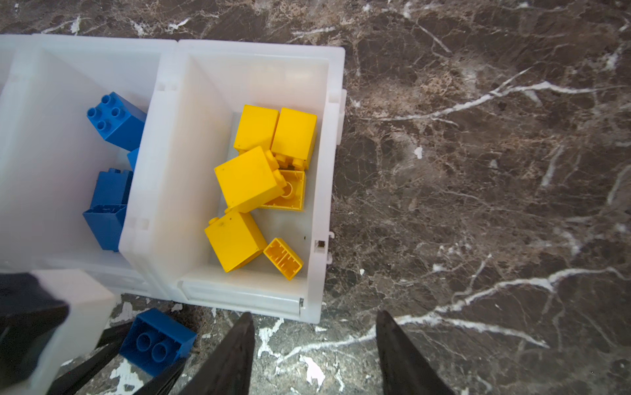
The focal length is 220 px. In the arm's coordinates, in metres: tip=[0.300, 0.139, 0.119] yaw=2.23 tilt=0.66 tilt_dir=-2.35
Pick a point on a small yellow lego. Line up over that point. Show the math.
Small yellow lego: at (277, 251)
Spot straight below the gripper: (318, 297)
Gap right in the picture ≈ -0.038 m
Gap up in the picture ≈ 0.024 m
Picture right, in the arm's axes = (cos(yaw), sin(yaw)) = (cos(2.23), sin(2.23)) = (-0.612, 0.790)
Picture up, in the arm's axes = (-sin(yaw), cos(yaw)) = (-0.790, -0.612)
Move = gap right × picture right + gap up × picture up = -0.038 × (-0.612, 0.790) + 0.024 × (-0.790, -0.612) = (0.004, -0.045) m
Goal = tip + move = (0.300, 0.139) + (0.004, -0.045) = (0.304, 0.094) m
Distance to move = √(0.004² + (-0.045)²) = 0.045 m
Lined up before the move (within 0.02 m)? 0.045 ≥ 0.02, so no
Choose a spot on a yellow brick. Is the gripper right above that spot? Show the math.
Yellow brick: at (237, 240)
Spot straight below the gripper: (318, 297)
Gap right in the picture ≈ -0.067 m
Gap up in the picture ≈ 0.033 m
Picture right, in the arm's axes = (cos(yaw), sin(yaw)) = (cos(2.23), sin(2.23)) = (-0.612, 0.790)
Picture up, in the arm's axes = (-sin(yaw), cos(yaw)) = (-0.790, -0.612)
Move = gap right × picture right + gap up × picture up = -0.067 × (-0.612, 0.790) + 0.033 × (-0.790, -0.612) = (0.015, -0.073) m
Goal = tip + move = (0.300, 0.139) + (0.015, -0.073) = (0.315, 0.066) m
Distance to move = √(0.015² + (-0.073)²) = 0.075 m
Lined up (within 0.02 m)? 0.075 ≥ 0.02, so no
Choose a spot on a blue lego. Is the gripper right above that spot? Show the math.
Blue lego: at (158, 340)
Spot straight below the gripper: (318, 297)
Gap right in the picture ≈ -0.136 m
Gap up in the picture ≈ -0.044 m
Picture right, in the arm's axes = (cos(yaw), sin(yaw)) = (cos(2.23), sin(2.23)) = (-0.612, 0.790)
Picture up, in the arm's axes = (-sin(yaw), cos(yaw)) = (-0.790, -0.612)
Move = gap right × picture right + gap up × picture up = -0.136 × (-0.612, 0.790) + (-0.044) × (-0.790, -0.612) = (0.118, -0.081) m
Goal = tip + move = (0.300, 0.139) + (0.118, -0.081) = (0.418, 0.058) m
Distance to move = √(0.118² + (-0.081)²) = 0.143 m
Lined up (within 0.02 m)? 0.143 ≥ 0.02, so no
